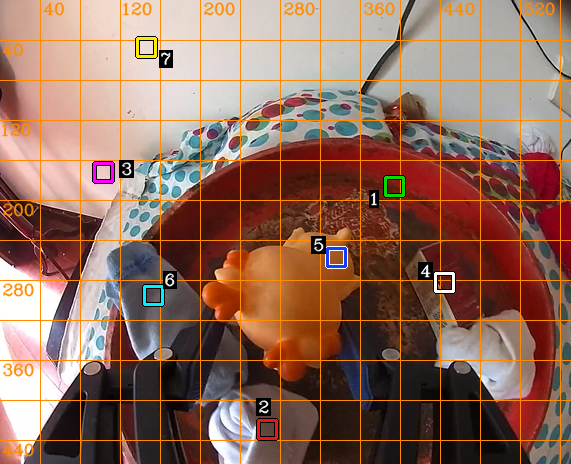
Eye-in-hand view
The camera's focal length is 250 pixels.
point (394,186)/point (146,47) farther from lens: Point (146,47).
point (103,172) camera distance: 611 millimetres.
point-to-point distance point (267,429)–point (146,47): 493 millimetres.
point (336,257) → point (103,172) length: 793 millimetres.
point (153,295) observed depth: 114 millimetres.
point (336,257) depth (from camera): 107 millimetres.
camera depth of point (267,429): 88 millimetres.
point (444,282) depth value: 137 millimetres.
